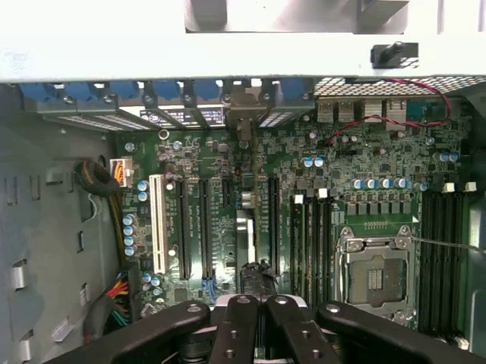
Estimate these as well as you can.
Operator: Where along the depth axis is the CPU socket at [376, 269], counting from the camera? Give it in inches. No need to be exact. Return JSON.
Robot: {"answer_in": 11}
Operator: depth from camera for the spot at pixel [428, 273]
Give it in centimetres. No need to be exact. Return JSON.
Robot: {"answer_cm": 28}
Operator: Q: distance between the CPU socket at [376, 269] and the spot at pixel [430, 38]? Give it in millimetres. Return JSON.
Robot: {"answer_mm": 216}
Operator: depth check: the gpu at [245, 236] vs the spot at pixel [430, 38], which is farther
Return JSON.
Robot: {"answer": "gpu at [245, 236]"}
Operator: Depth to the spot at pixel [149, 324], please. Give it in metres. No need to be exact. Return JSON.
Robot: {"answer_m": 0.09}
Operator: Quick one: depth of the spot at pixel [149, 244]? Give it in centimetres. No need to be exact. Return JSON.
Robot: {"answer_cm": 27}
